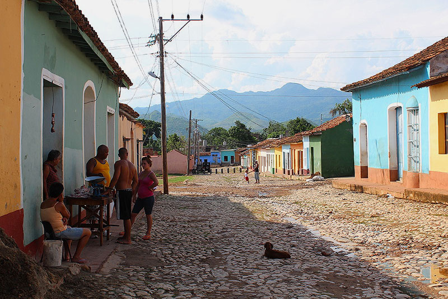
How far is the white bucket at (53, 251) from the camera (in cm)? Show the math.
Edges: (52, 240), (52, 267)
Physical size ≈ 28.5 cm
Size in the image = 267 - 240 = 27 px
Focal length ≈ 460 px
Depth = focal length * physical size / size in the image = 460 * 28.5 / 27 = 485.6 cm
